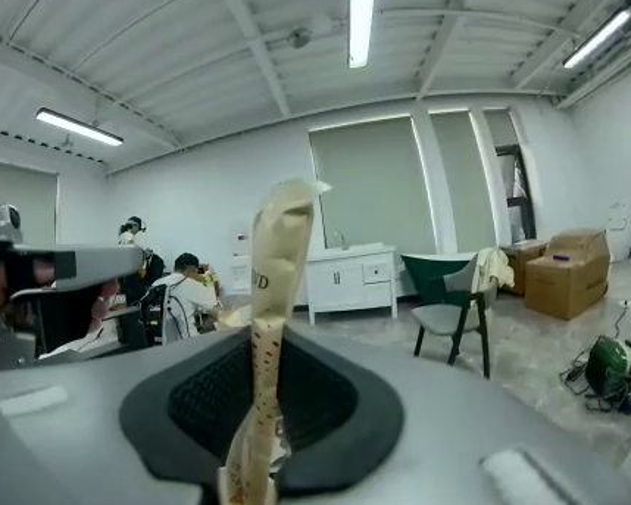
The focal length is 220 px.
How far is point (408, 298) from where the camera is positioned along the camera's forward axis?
2970 mm

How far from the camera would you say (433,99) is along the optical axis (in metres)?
2.771

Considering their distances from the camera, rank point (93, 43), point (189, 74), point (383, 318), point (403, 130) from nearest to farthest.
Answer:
point (93, 43) < point (189, 74) < point (383, 318) < point (403, 130)

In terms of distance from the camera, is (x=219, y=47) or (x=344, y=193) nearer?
(x=219, y=47)

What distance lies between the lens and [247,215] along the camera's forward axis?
306.4 cm

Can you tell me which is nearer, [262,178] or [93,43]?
[93,43]

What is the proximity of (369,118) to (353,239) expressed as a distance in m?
1.748

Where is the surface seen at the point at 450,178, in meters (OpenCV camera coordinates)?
(1.981, -0.977, 2.966)

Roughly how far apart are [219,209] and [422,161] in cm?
303.7

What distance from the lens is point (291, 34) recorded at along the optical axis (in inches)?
46.80

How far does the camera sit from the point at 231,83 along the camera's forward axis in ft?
6.447

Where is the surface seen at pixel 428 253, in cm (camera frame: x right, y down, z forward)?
(159.4, 5.1, 310.7)

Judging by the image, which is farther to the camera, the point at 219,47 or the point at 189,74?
the point at 189,74

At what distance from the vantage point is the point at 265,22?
49.74 inches

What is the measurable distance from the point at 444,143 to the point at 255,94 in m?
2.765

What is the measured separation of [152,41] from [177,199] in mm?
2398

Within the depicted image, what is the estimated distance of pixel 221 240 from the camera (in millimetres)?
3106

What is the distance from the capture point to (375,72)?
227.1 centimetres

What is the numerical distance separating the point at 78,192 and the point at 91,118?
1.728m

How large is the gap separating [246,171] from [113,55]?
2213 mm

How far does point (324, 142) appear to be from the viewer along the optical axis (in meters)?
2.962

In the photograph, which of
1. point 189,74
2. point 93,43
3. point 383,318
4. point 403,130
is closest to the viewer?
point 93,43

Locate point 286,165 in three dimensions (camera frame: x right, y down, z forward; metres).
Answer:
(-0.392, -1.227, 2.983)
